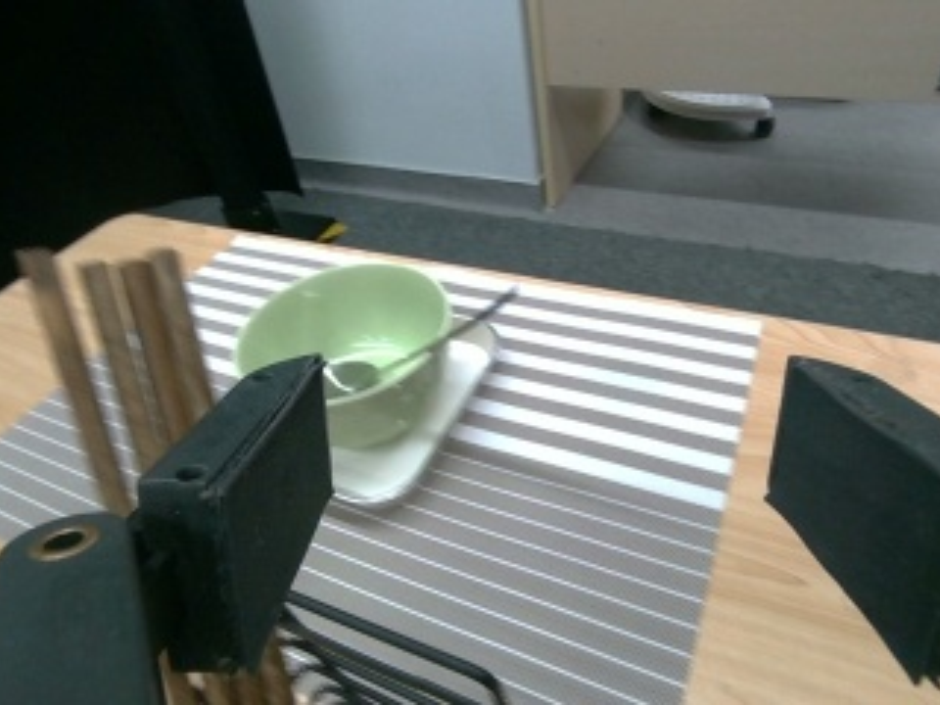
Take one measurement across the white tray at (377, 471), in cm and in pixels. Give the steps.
Actual size ≈ 12.5 cm
Edge pixels: (339, 497), (494, 357)
Size in the image = √((494 - 339)² + (497 - 357)²) = 209 px
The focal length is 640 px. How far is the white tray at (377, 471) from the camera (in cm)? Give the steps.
Distance from the camera = focal length × actual size / size in the image = 640 × 12.5 / 209 = 38.3 cm
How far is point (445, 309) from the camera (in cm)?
35.2
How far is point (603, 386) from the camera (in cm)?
38.6
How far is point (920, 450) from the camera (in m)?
0.070
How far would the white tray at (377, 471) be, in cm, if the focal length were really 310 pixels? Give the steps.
Distance from the camera = focal length × actual size / size in the image = 310 × 12.5 / 209 = 18.5 cm
